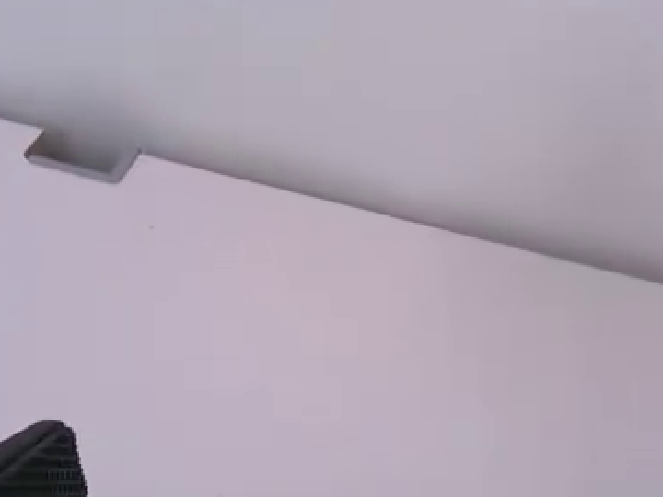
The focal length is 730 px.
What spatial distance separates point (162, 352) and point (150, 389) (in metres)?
0.022

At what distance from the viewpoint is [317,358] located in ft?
1.342

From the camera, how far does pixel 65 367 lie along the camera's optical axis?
0.393 m

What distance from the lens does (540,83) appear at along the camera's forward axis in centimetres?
39.7

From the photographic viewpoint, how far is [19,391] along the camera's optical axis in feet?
1.257

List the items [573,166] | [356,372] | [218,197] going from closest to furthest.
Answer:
[356,372]
[573,166]
[218,197]

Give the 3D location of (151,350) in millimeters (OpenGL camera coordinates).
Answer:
(-94, -53, -403)

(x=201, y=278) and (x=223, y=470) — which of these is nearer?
(x=223, y=470)

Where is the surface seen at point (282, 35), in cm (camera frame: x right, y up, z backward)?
(-2.8, 12.5, -42.3)

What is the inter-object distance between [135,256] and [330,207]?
0.125 m

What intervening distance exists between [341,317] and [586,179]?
0.573 ft

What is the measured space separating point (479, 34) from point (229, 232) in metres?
0.195

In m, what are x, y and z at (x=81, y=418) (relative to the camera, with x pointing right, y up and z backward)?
(-0.120, -0.082, -0.376)

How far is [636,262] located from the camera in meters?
0.478

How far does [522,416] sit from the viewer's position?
395 mm

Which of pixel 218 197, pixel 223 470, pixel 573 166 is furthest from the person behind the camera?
pixel 218 197

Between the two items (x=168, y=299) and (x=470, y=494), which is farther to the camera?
(x=168, y=299)

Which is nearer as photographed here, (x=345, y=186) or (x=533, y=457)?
(x=533, y=457)

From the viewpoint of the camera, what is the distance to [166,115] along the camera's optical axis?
495 millimetres

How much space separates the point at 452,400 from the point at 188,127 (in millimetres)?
252

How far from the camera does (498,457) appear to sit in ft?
1.243

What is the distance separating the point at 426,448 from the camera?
380 millimetres

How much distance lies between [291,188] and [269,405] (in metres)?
0.176
